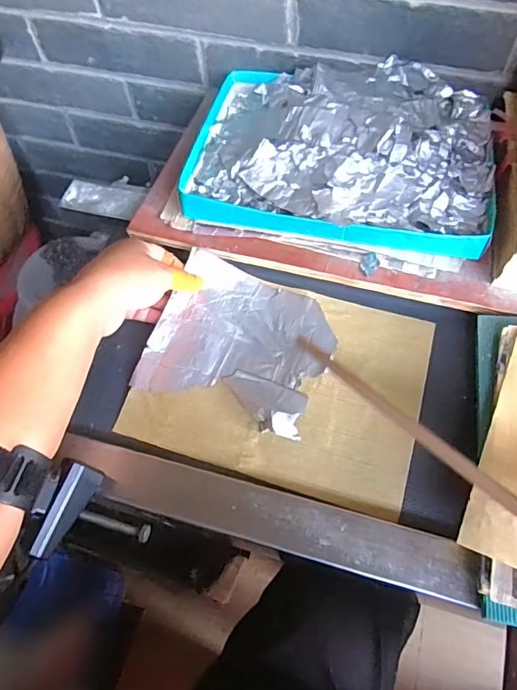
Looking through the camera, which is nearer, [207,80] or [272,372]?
[272,372]

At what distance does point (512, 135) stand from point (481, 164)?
0.035 m

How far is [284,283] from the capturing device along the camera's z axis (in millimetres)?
483

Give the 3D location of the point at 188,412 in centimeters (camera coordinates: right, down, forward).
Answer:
(-6.1, 5.8, 42.0)

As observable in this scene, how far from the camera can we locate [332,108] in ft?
1.549

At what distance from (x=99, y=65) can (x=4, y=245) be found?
12.55 inches

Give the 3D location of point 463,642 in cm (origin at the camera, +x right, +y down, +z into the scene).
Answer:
(33.1, 47.9, 77.7)

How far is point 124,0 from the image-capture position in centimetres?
55.3

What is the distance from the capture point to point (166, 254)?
447mm

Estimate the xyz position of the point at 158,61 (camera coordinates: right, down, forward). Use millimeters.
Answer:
(-128, -364, 618)

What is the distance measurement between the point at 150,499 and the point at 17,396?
0.442 ft

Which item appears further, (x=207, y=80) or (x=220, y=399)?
(x=207, y=80)

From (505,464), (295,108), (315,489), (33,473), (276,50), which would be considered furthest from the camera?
(276,50)

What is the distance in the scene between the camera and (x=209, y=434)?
0.409m

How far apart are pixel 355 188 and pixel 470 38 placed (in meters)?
0.210

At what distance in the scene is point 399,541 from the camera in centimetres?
35.2

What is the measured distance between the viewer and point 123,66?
63.4 centimetres

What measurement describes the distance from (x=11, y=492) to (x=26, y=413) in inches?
1.95

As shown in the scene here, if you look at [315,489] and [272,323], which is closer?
[315,489]

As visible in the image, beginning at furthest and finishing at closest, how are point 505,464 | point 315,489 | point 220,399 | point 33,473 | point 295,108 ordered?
point 295,108, point 220,399, point 315,489, point 505,464, point 33,473

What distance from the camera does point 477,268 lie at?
1.454 ft

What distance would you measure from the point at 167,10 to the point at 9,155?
319mm

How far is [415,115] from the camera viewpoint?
1.572ft
